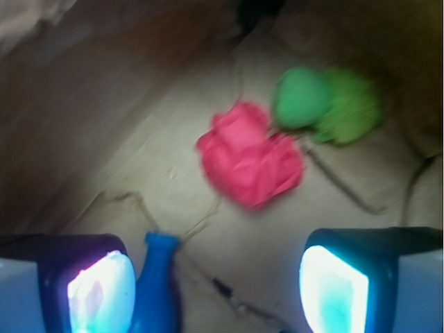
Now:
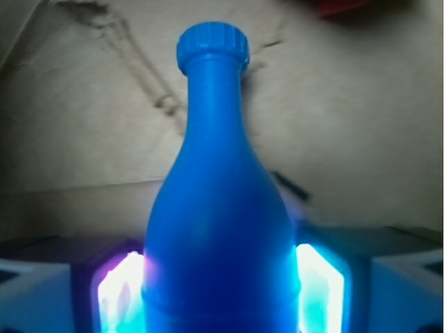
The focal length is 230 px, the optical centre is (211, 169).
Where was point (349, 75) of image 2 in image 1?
[247, 230]
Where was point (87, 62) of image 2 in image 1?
[120, 218]
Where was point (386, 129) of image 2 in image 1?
[264, 257]
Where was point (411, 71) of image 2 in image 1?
[279, 227]
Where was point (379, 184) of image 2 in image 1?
[261, 284]
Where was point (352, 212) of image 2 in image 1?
[247, 297]
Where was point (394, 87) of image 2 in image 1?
[269, 236]
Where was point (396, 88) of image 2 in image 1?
[270, 236]
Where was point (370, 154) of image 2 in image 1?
[256, 269]
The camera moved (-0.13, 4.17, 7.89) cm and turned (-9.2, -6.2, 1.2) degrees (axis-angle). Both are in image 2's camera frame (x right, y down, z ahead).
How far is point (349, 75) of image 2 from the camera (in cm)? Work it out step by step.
Match in image 1: (247, 230)
Lens distortion: too large to triangulate
Estimated depth ≈ 6.4 cm
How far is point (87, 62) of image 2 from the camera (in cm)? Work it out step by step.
Match in image 1: (120, 218)
Lens distortion: too large to triangulate
Estimated depth ≈ 6.9 cm
